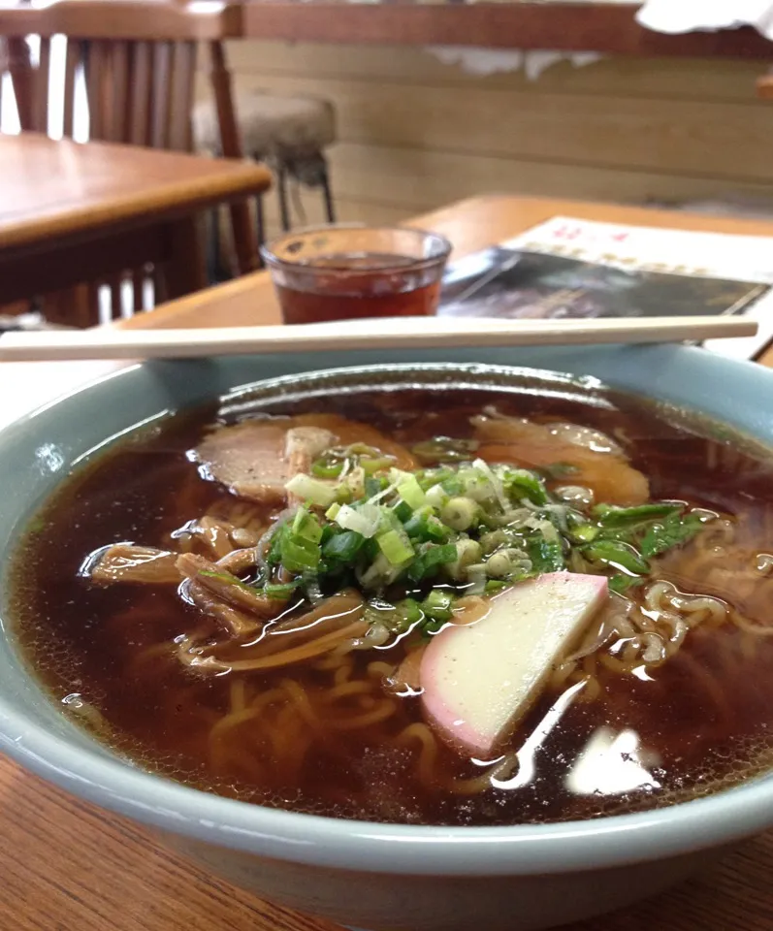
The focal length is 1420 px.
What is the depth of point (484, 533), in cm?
48.3
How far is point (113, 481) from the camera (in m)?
0.506
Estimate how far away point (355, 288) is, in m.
0.592
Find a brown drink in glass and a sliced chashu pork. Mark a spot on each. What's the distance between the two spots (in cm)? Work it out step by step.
Brown drink in glass: at (357, 272), depth ≈ 58.8 cm
Sliced chashu pork: at (282, 451), depth ≈ 52.1 cm
Offset across the image ≈ 7.9 cm
Depth offset = 58.8 − 52.1 = 6.7 cm
Straight-line distance = √(offset across the image² + depth offset²) = √(7.9² + 6.7²) = 10.4 cm
